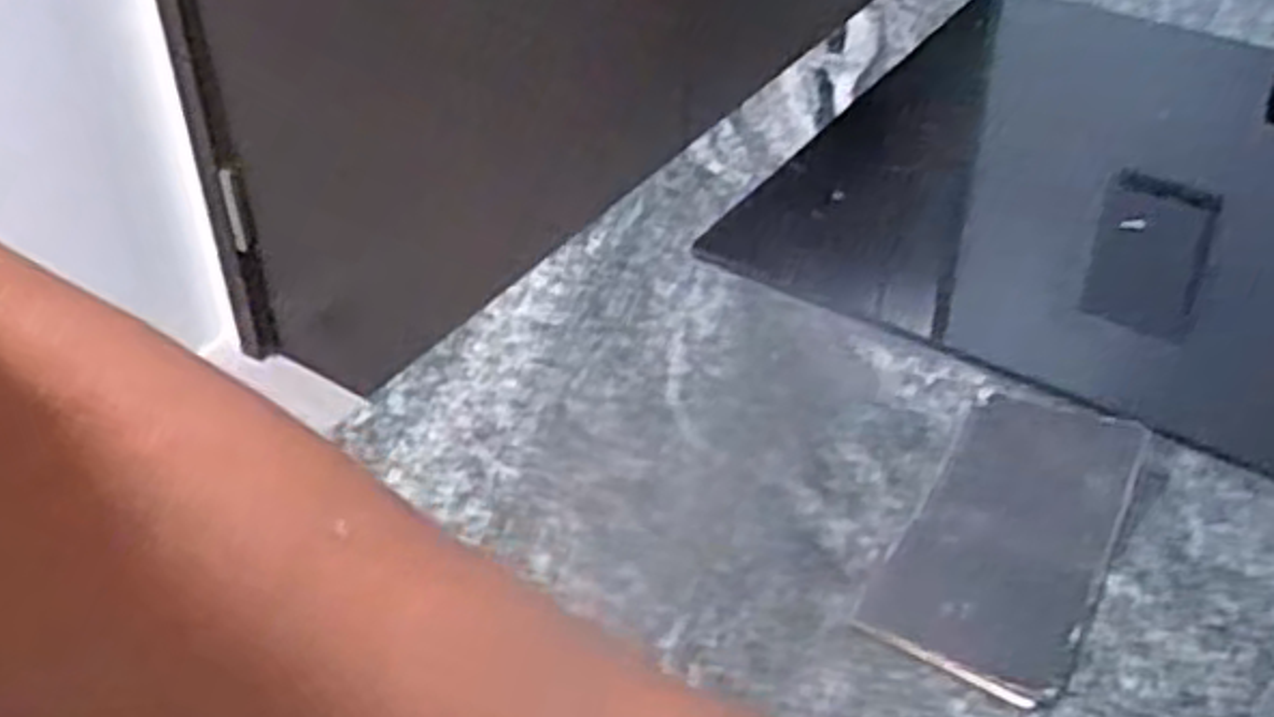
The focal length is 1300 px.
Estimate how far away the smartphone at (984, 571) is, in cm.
37.8
